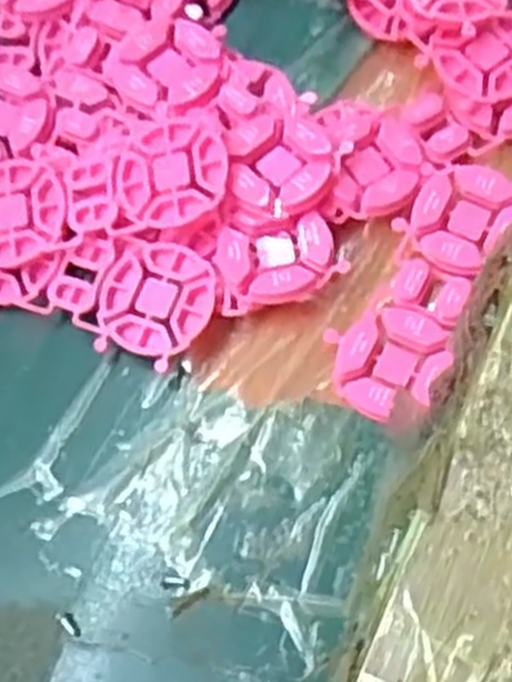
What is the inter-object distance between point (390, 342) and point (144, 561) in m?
0.084

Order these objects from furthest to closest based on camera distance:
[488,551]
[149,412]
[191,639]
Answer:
1. [149,412]
2. [191,639]
3. [488,551]

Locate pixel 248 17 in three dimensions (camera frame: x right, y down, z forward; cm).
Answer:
(0.0, -9.5, 29.1)

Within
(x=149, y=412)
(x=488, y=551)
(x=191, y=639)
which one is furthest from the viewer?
(x=149, y=412)

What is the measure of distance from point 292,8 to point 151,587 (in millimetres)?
178

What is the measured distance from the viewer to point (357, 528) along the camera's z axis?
21.7 centimetres

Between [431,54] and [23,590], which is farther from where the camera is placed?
[431,54]

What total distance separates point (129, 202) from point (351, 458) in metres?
0.091

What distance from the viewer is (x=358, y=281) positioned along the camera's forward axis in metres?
0.247

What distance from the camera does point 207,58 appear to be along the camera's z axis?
0.890 feet

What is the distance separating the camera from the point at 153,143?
10.15 inches

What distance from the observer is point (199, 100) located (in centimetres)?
26.5

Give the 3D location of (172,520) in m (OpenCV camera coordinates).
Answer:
(-0.021, 0.046, 0.227)

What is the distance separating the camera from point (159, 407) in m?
0.241

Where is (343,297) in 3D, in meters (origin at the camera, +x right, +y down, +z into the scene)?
(0.024, -0.011, 0.246)

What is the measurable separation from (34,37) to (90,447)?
12.9 cm

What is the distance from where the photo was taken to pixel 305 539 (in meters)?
0.218

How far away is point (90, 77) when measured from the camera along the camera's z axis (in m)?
0.282

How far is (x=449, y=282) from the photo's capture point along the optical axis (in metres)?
0.238

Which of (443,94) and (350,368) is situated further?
(443,94)

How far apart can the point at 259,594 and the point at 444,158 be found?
13.1 cm

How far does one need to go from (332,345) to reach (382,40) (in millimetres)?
99
